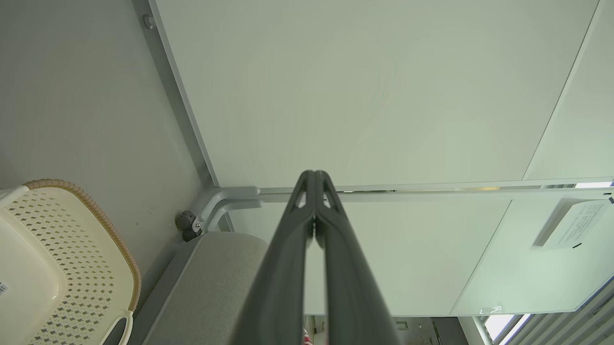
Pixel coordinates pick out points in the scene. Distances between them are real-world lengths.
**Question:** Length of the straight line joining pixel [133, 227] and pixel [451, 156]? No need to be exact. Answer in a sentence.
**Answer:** The straight-line distance between pixel [133, 227] and pixel [451, 156] is 98 centimetres.

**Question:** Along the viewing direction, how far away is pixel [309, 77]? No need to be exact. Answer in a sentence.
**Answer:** As far as I can tell, pixel [309, 77] is 68 centimetres from the camera.

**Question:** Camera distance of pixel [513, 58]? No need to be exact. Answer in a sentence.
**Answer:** The camera depth at pixel [513, 58] is 61 centimetres.

